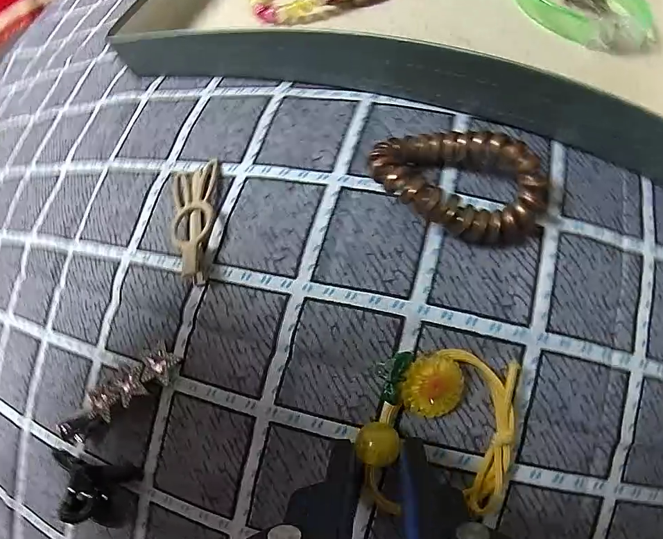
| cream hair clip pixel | 195,216 |
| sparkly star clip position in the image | 129,390 |
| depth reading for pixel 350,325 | 136 mm |
